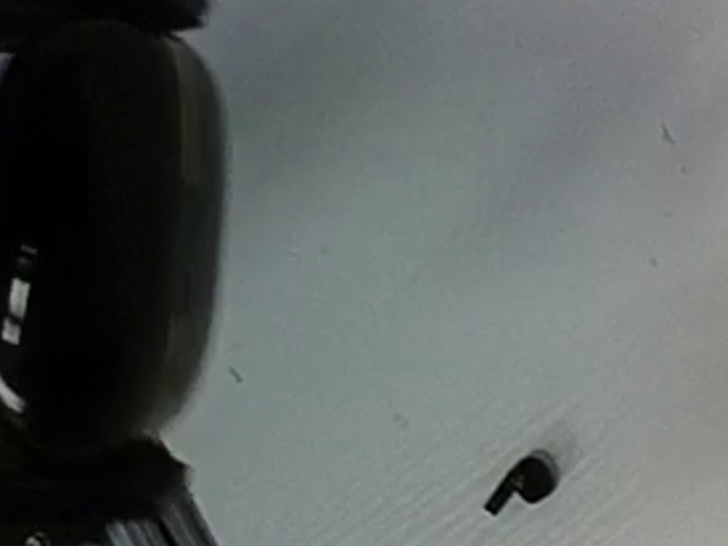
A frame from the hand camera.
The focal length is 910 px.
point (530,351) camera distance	36.5 centimetres
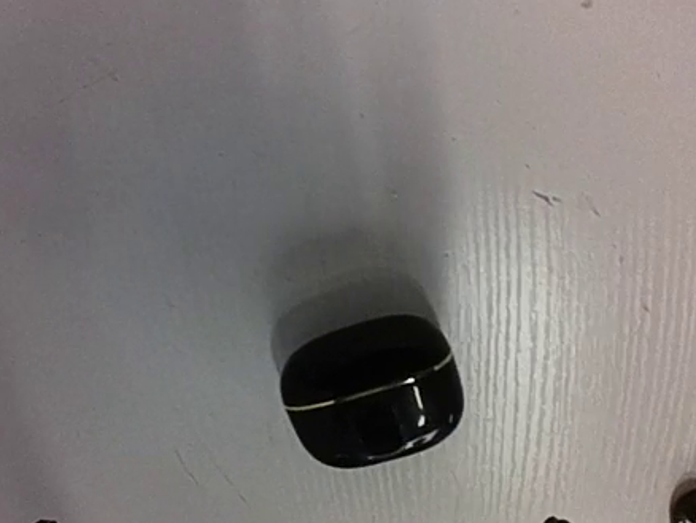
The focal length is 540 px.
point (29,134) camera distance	16.0 centimetres
